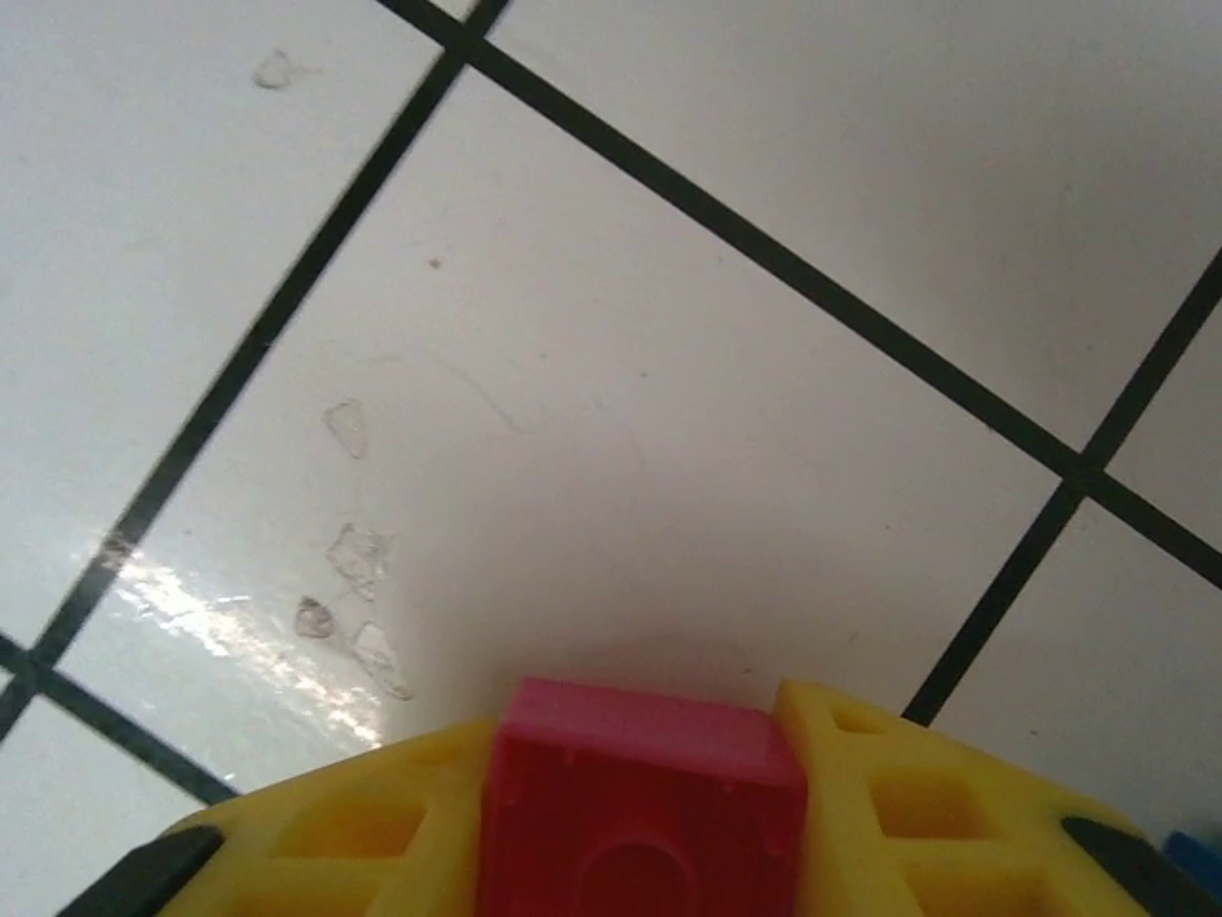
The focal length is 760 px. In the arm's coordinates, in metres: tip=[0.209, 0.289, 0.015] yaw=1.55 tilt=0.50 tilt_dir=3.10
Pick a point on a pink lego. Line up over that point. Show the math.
Pink lego: at (640, 793)
Spot straight below the gripper: (627, 745)
Gap right in the image ≈ 0.001 m
Gap up in the image ≈ 0.002 m
Image right, in the arm's axes = (cos(yaw), sin(yaw)) = (cos(1.55), sin(1.55)) = (0.021, 1.000)
Image up, in the arm's axes = (-sin(yaw), cos(yaw)) = (-1.000, 0.021)
Move = gap right × image right + gap up × image up = 0.001 × (0.021, 1.000) + 0.002 × (-1.000, 0.021) = (-0.002, 0.001) m
Goal = tip + move = (0.209, 0.289) + (-0.002, 0.001) = (0.207, 0.290) m
Length of the move = √((-0.002)² + 0.001²) = 0.002 m
Lined up before moving (within 0.02 m)? 0.002 < 0.02, so yes
